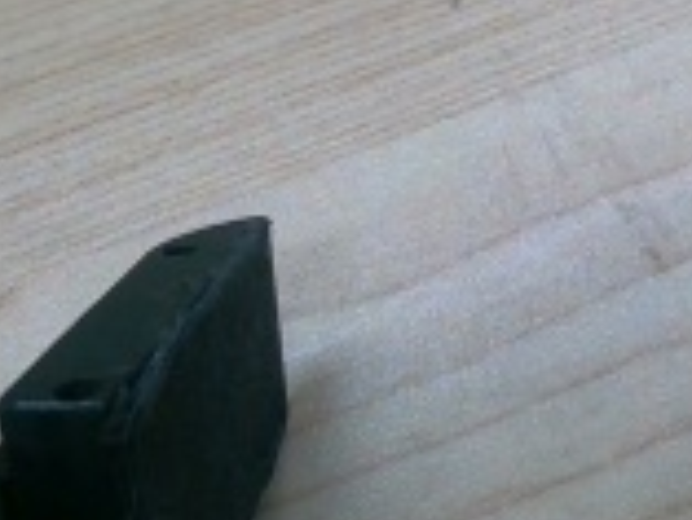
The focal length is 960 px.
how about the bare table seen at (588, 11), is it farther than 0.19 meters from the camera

Nope

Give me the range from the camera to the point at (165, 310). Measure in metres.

0.079

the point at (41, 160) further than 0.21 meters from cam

Nope

